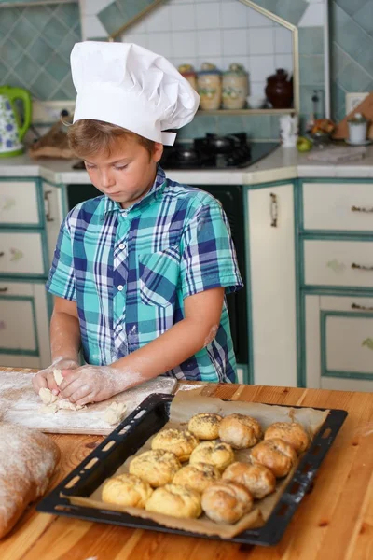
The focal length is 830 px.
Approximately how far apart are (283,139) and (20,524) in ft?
7.76

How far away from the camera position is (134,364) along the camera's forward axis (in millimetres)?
1449

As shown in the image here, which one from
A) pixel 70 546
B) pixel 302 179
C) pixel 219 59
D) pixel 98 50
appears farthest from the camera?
pixel 219 59

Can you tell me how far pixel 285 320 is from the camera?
2.90m

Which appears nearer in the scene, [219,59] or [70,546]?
[70,546]

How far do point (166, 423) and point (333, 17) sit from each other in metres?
2.30

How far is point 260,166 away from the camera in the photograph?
2.78 m

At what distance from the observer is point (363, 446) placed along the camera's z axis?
1176 mm

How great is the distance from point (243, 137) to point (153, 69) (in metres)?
1.75

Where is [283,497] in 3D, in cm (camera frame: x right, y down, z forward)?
(12, 26, 99)

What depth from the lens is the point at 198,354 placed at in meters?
1.61

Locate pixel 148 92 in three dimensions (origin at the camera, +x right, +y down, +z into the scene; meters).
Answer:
(-0.07, -0.33, 1.45)

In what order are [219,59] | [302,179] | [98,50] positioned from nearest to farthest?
[98,50], [302,179], [219,59]

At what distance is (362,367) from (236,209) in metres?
0.72

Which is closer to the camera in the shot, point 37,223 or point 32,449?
point 32,449

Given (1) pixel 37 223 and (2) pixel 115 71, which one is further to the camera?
(1) pixel 37 223

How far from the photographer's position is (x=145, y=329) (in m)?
1.60

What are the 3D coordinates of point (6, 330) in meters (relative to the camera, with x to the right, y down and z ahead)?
(-0.70, 0.20, 3.25)

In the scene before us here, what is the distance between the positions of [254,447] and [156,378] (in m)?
0.41

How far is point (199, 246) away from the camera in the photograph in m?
1.54

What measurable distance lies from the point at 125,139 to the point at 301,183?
1.40 meters

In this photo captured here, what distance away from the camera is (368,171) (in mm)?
2670

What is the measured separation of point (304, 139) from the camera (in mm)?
3037
